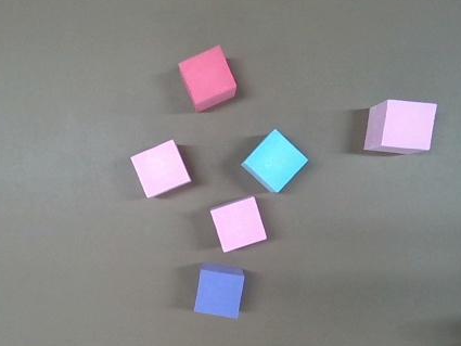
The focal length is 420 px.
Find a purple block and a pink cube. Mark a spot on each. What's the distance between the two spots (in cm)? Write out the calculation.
Purple block: at (400, 125), depth ≈ 54.1 cm
Pink cube: at (205, 72), depth ≈ 55.4 cm
Gap in the image plane ≈ 26.2 cm
Depth gap = 55.4 − 54.1 = 1.3 cm
Distance = √(gap in the image plane² + depth gap²) = √(26.2² + 1.3²) = 26.2 cm
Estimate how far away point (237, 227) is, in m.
0.57
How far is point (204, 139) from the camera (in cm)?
62.1
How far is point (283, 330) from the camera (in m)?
0.64
